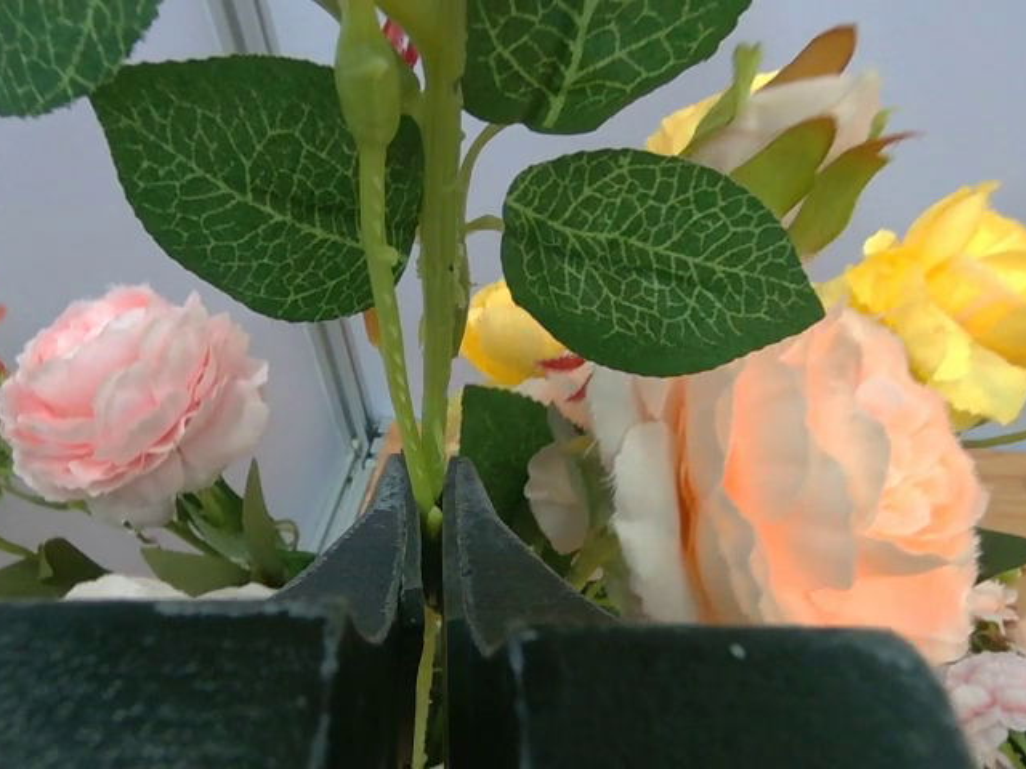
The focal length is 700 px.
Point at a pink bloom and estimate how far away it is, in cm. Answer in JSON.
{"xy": [130, 401], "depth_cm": 18.7}
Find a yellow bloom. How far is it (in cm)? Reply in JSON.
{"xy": [993, 311], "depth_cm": 16.1}
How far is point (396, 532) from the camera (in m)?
0.10
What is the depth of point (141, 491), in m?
0.20
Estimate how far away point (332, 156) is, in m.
0.09
